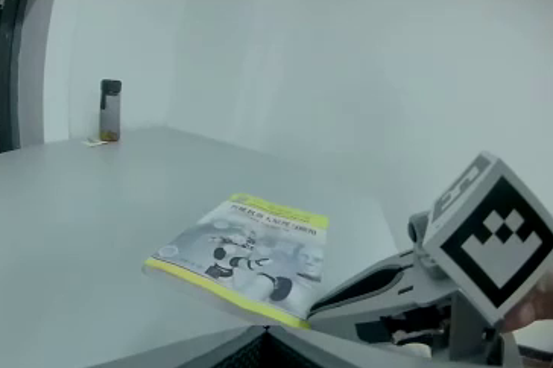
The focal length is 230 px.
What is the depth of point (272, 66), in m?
0.832
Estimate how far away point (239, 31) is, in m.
0.806
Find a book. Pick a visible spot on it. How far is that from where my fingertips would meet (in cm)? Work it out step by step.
Where the fingertips would meet: at (279, 324), depth ≈ 11.0 cm
Book: at (240, 253), depth ≈ 29.2 cm
Ahead = object depth − fingertip depth = 29.2 − 11.0 = 18.2 cm
Right of the fingertips ≈ -3.8 cm
Down from the fingertips ≈ -0.9 cm
Distance = √(ahead² + right² + down²) = √(18.2² + (-3.8)² + (-0.9)²) = 18.6 cm
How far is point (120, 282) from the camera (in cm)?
20.9
